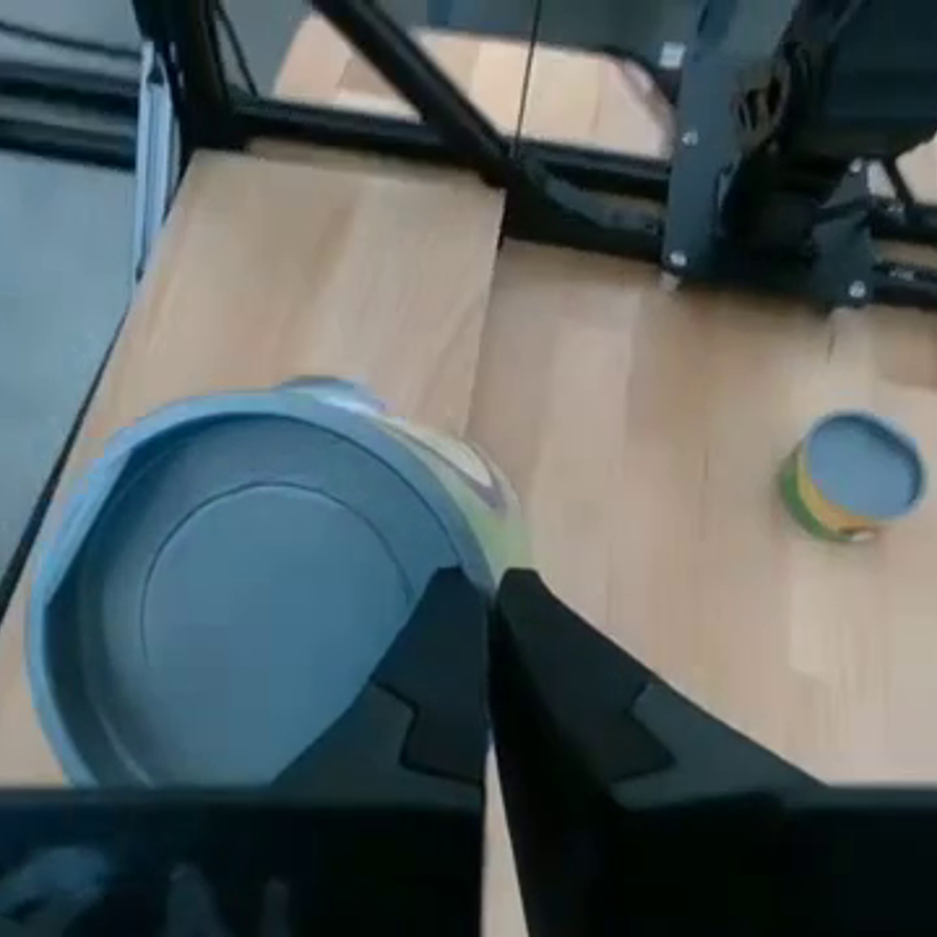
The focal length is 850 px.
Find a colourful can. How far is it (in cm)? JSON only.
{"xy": [855, 472], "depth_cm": 43.8}
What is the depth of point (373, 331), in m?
0.47
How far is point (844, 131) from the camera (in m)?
0.41
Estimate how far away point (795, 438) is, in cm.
48.2
